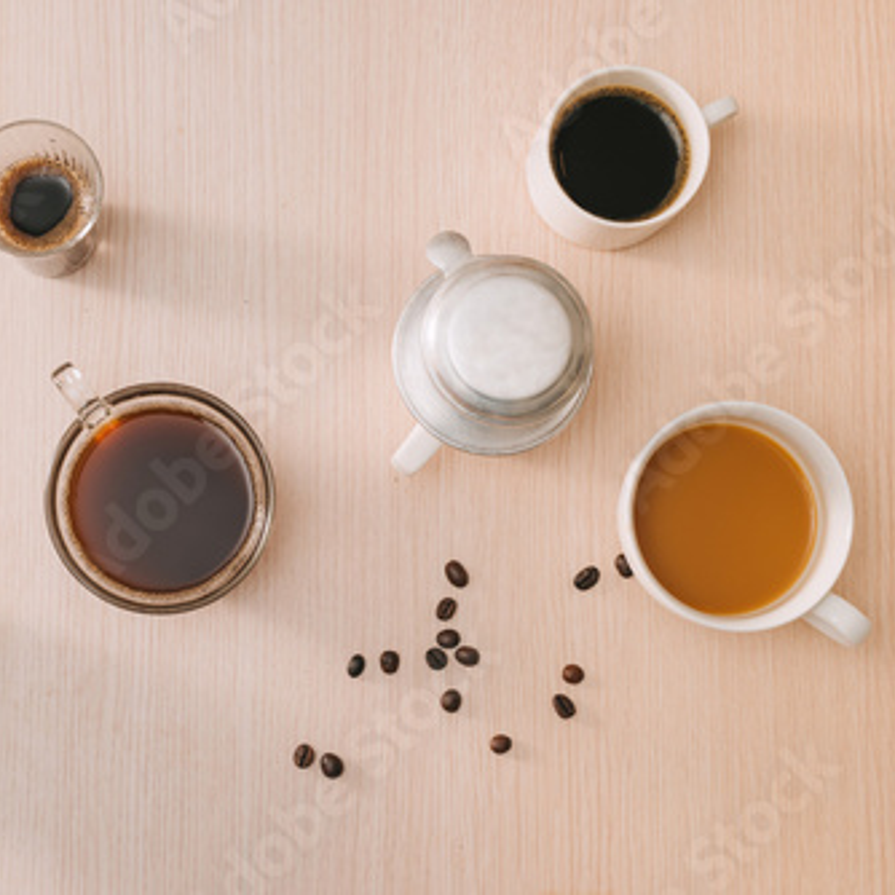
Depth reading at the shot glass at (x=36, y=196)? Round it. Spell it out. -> twenty-one inches
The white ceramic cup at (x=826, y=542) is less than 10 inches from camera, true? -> no
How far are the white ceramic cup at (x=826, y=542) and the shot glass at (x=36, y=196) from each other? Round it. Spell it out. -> fourteen inches
